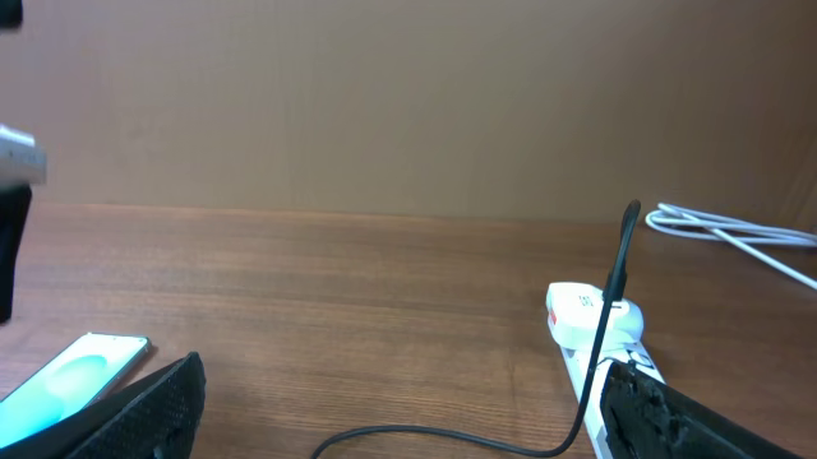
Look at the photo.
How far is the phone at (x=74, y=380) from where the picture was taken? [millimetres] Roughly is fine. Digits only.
324
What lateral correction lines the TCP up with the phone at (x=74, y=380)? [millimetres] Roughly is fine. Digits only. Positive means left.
262
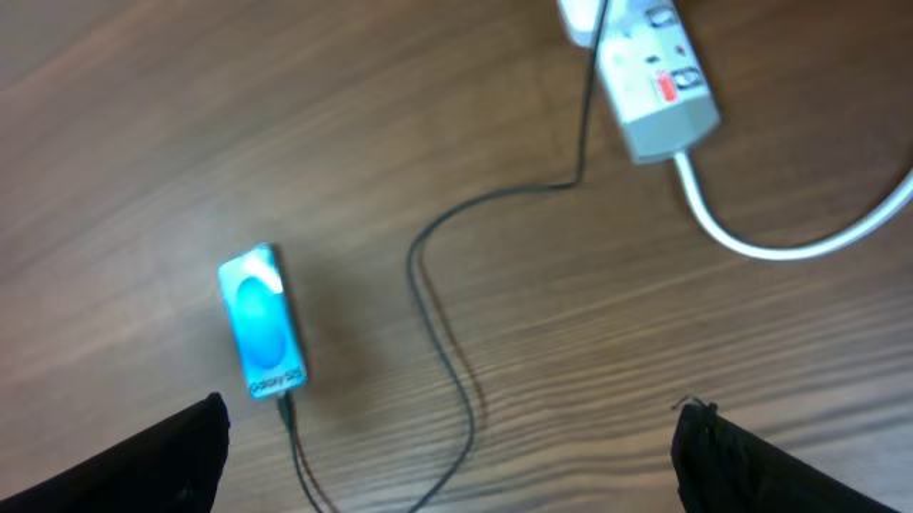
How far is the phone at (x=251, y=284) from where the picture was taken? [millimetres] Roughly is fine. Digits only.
463
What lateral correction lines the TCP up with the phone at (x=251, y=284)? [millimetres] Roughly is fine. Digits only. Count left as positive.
203
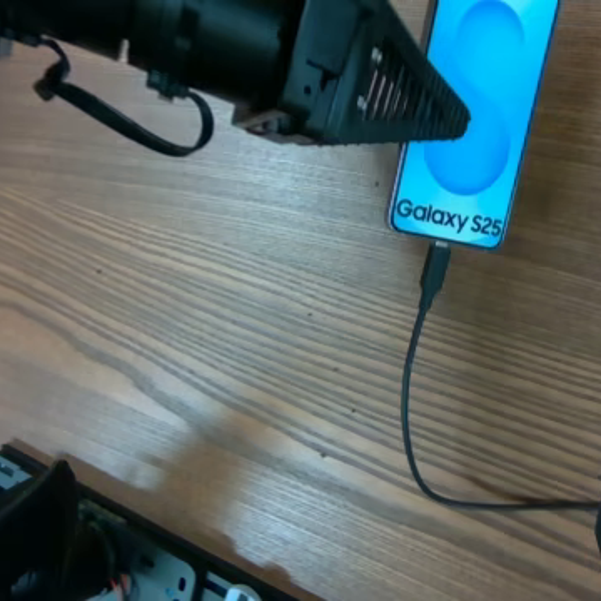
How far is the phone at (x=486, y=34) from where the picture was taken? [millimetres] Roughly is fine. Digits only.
275
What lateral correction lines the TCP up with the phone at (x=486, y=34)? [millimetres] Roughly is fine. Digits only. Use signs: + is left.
-74
